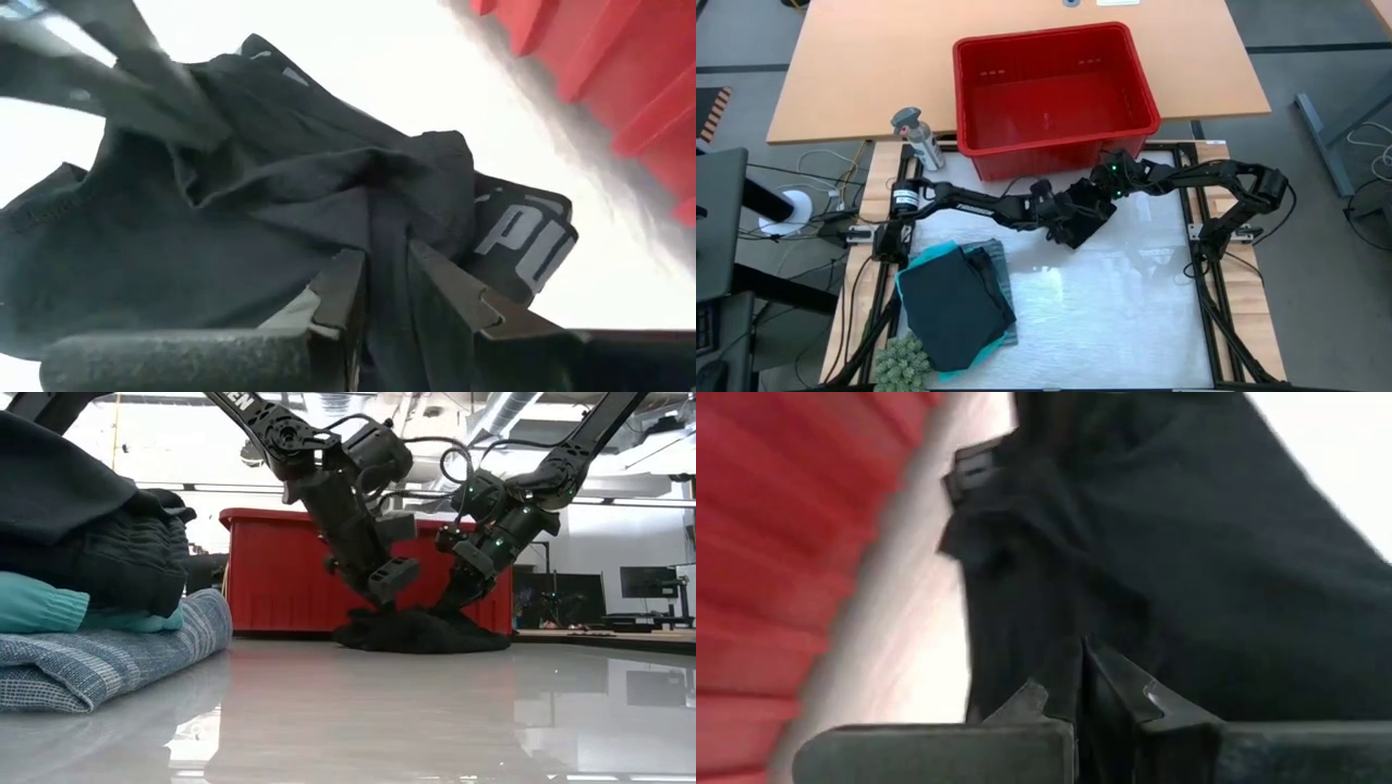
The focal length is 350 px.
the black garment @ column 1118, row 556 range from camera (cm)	14.2
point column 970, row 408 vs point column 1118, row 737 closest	point column 1118, row 737
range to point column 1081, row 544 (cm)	14.5
